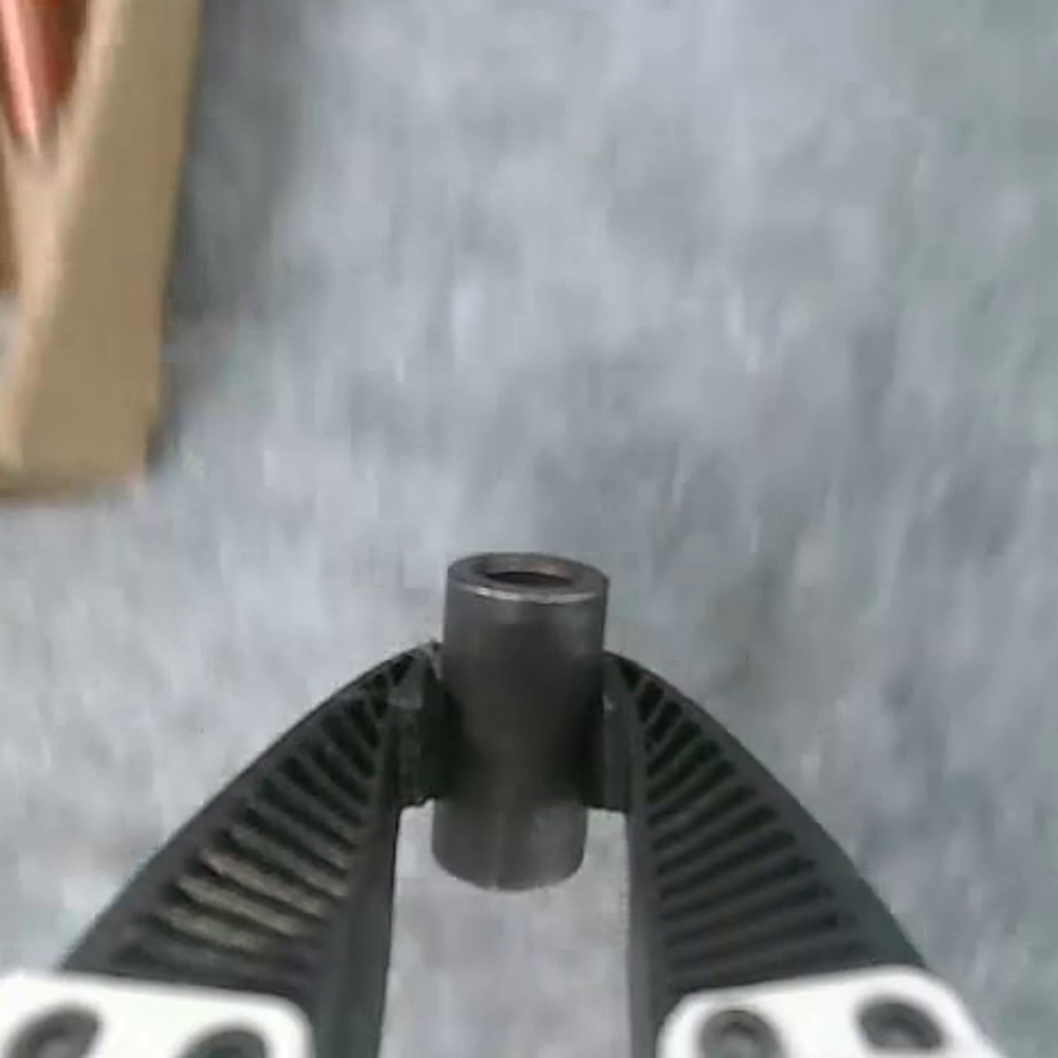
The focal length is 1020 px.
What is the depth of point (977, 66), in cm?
15.1
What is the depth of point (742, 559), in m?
0.150
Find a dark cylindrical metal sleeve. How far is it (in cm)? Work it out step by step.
Position in the image: (523, 649)
Edges: (508, 886), (529, 554)
Size in pixels = √((529 - 508)² + (886 - 554)²) = 333 px
Actual size ≈ 3.8 cm
Distance = focal length · actual size / size in pixels = 1020 · 3.8 / 333 = 11.6 cm
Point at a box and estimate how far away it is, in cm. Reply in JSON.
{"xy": [19, 392], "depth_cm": 11.9}
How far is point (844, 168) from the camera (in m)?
0.150
